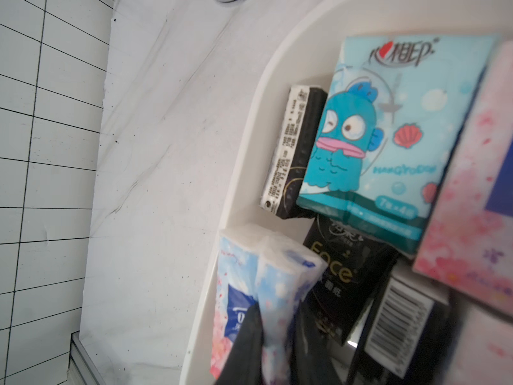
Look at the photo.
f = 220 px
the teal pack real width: 5.0 cm.
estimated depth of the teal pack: 8.0 cm.
